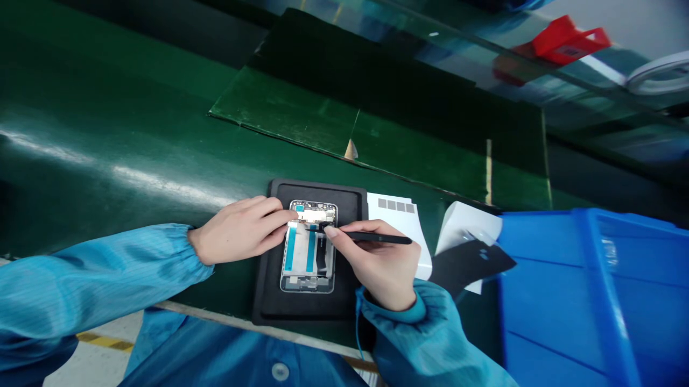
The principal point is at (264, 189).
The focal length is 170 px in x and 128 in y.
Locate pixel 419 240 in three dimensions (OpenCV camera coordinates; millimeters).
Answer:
(247, 107, 272)

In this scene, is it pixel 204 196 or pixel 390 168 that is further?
pixel 390 168

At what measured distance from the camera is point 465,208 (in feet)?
1.010

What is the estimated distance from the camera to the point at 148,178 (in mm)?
247

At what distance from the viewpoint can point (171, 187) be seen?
0.248 meters

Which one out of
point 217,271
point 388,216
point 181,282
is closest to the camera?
point 181,282

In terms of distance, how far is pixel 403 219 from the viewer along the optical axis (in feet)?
0.947

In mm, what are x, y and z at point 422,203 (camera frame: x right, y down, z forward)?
(292, 34, 314)

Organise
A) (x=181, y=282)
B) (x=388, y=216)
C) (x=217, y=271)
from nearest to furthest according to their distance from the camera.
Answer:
(x=181, y=282)
(x=217, y=271)
(x=388, y=216)

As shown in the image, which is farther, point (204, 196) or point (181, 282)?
point (204, 196)

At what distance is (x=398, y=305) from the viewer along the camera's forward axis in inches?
6.98

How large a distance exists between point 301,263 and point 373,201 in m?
0.183

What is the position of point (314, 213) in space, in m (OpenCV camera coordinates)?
(0.075, 0.048, 0.255)

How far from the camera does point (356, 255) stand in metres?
0.190

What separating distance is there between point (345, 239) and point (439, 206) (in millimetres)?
266

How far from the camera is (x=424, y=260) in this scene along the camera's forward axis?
0.856ft

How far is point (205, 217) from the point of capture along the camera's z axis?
24.9 cm

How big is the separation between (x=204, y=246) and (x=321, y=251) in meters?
0.163

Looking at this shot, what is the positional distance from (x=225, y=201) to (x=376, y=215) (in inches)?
9.76

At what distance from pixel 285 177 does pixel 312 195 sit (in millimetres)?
58

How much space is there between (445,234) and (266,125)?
400mm

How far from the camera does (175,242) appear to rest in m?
0.181
